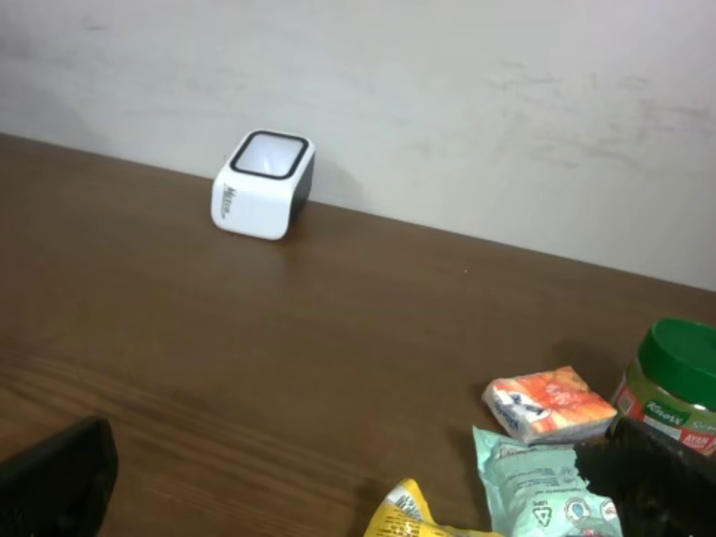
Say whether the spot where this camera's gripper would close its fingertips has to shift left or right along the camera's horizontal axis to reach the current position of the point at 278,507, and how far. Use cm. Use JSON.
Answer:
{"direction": "left", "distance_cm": 4.3}

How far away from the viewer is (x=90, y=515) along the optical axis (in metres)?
0.086

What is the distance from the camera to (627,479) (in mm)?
88

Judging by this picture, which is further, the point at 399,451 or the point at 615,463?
the point at 399,451

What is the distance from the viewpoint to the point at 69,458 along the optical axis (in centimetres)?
8.0

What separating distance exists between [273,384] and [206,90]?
44.7cm

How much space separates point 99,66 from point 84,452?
716 millimetres

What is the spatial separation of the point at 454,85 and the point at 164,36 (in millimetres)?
373

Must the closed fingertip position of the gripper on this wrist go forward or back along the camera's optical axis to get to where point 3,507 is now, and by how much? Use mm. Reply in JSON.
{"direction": "back", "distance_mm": 29}

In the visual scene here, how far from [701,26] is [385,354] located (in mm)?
444

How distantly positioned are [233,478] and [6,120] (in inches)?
29.03

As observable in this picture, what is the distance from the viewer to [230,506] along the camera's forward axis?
261 millimetres

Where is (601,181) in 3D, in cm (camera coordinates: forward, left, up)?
(55.6, -28.1, 10.1)

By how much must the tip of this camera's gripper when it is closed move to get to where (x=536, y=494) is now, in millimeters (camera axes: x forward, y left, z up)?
(157, -94, -83)

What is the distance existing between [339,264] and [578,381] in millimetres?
256

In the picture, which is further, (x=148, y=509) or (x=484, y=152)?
(x=484, y=152)

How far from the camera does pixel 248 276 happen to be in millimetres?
468

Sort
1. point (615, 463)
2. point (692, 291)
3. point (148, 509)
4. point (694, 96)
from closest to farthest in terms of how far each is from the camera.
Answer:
1. point (615, 463)
2. point (148, 509)
3. point (694, 96)
4. point (692, 291)

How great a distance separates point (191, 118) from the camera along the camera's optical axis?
653 millimetres

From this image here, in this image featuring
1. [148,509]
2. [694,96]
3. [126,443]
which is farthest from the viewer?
[694,96]

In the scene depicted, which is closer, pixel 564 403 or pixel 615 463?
pixel 615 463

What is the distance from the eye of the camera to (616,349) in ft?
1.448

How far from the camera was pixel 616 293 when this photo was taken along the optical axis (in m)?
0.539

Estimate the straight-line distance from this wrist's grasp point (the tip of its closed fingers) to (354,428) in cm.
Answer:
23.6

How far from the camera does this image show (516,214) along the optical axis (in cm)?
59.9

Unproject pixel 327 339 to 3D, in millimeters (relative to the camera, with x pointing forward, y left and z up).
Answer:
(400, 25, -58)

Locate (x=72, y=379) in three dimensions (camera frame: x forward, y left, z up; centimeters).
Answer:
(32.4, 19.3, -7.5)
